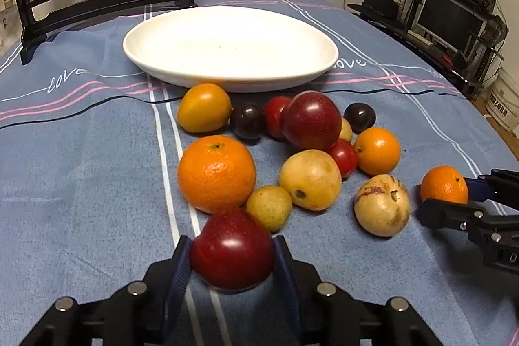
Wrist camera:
Query: If I'm looking through this camera, how far away is the blue cloth-covered table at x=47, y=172?
Result: 15.9cm.
Query: How far away from the viewer does the glossy dark-red round plum sit?
Result: 10.2cm.
Query: Quick check: width of the glossy dark-red round plum?
Result: 3.7cm.
